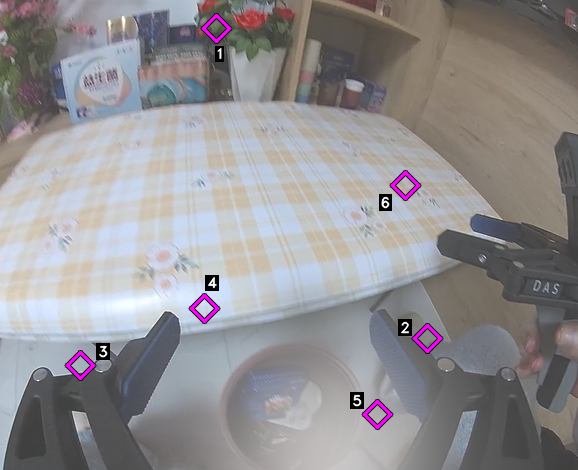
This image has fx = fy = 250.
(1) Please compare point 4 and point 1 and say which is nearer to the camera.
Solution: point 4
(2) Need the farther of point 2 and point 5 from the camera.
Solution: point 2
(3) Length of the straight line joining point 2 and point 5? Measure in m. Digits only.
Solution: 0.338
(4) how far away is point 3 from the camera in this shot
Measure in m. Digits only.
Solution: 0.485
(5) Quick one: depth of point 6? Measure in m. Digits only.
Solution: 0.466
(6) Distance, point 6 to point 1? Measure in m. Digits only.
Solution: 0.579
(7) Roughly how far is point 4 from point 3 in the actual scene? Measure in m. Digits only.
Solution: 0.663
